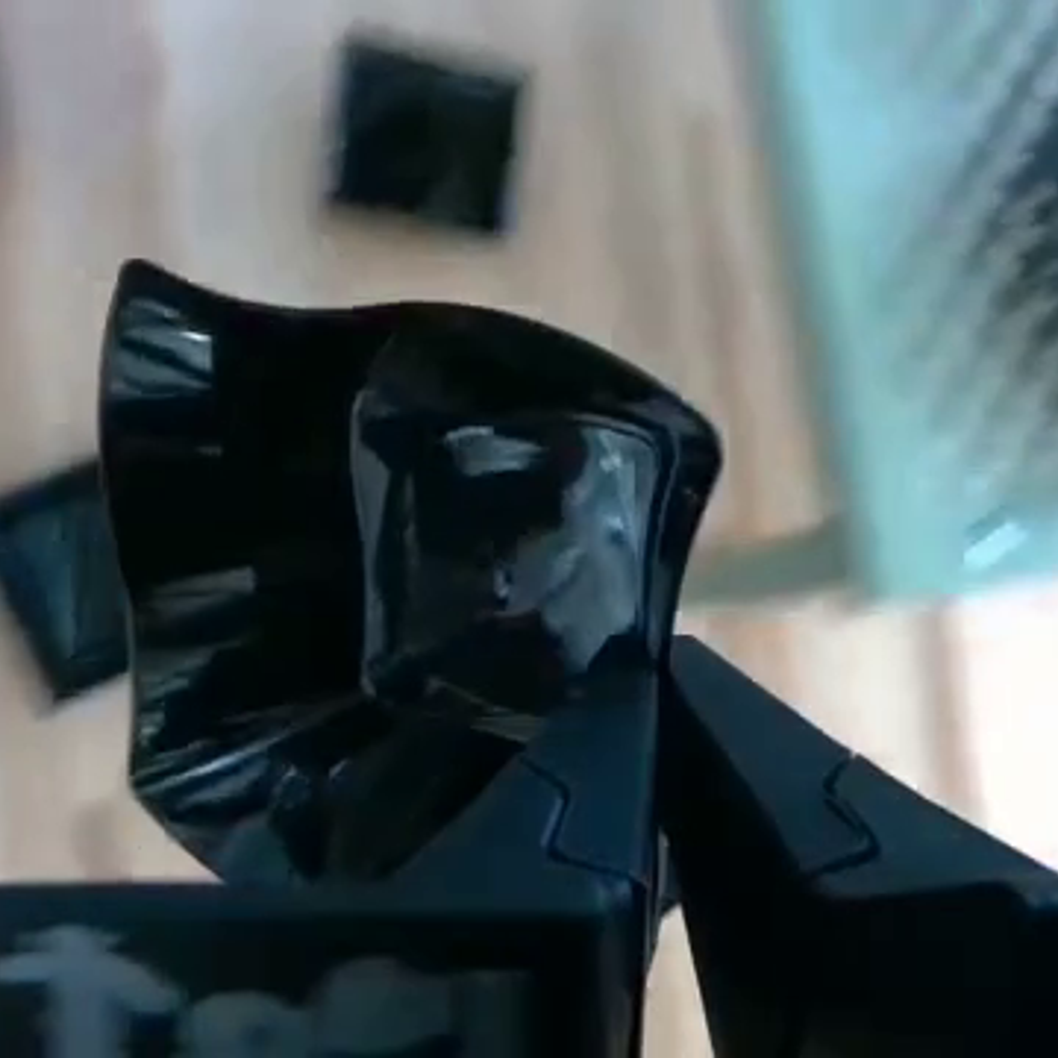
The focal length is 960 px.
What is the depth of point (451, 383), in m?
0.124
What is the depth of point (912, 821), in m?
0.066
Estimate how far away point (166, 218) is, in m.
0.299
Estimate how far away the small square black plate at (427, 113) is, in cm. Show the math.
Actual size ≈ 5.7 cm
Opposite edges: (340, 119), (513, 154)
Size in the image = √((513 − 340)² + (154 − 119)²) = 177 px
Distance from the camera = focal length × actual size ÷ size in the image = 960 × 5.7 ÷ 177 = 30.9 cm
